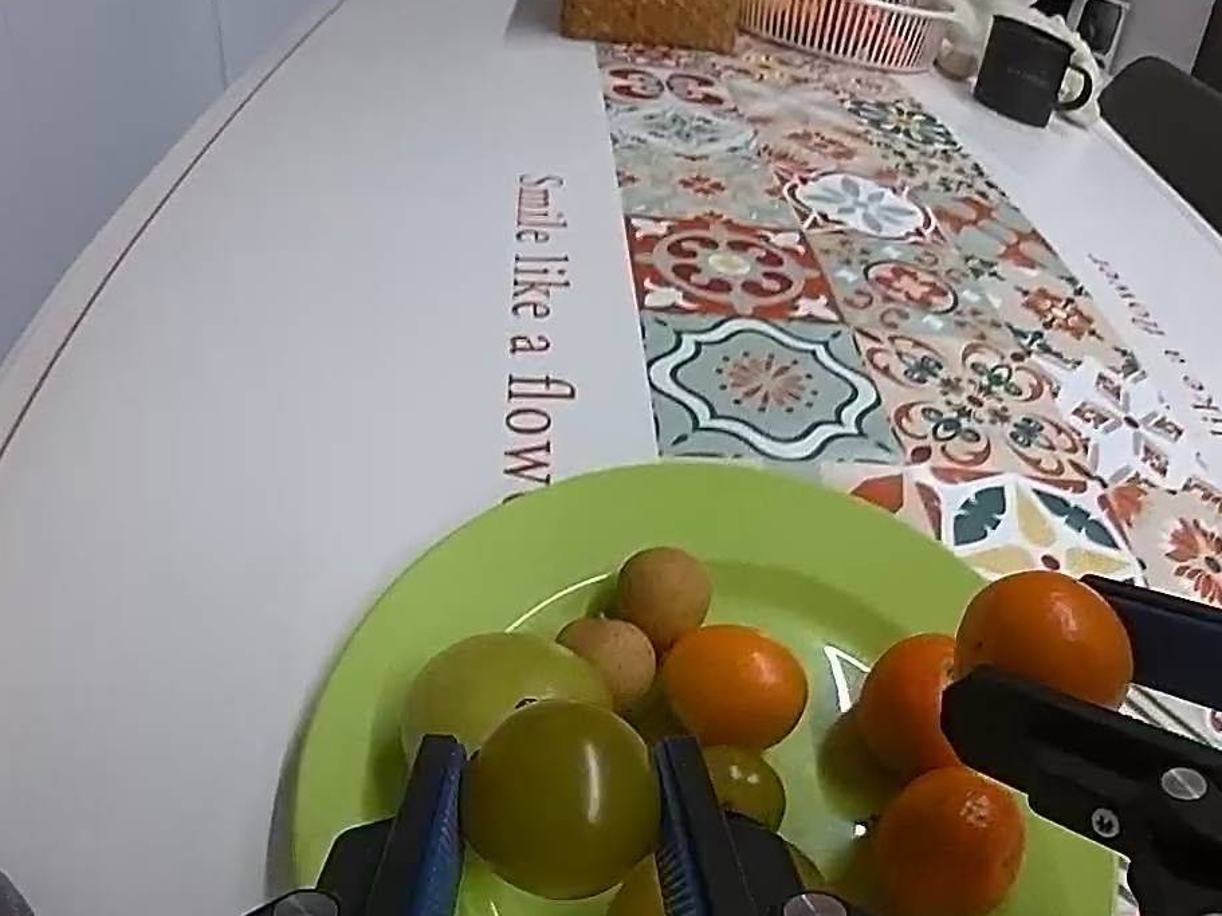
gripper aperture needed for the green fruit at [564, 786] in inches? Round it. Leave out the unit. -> 1
